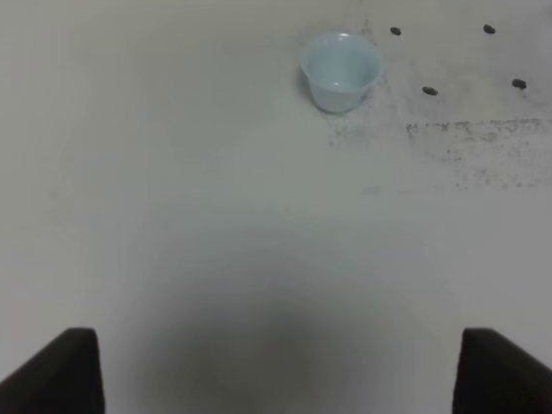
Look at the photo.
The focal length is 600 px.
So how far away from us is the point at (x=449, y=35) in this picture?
49.7 centimetres
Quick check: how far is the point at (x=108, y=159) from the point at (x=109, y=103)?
5.3 centimetres
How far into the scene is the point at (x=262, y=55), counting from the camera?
47.8 centimetres
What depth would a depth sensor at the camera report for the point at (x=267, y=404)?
33.5 centimetres
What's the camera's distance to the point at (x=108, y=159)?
41.8 centimetres
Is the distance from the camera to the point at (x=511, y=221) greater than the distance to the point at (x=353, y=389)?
yes
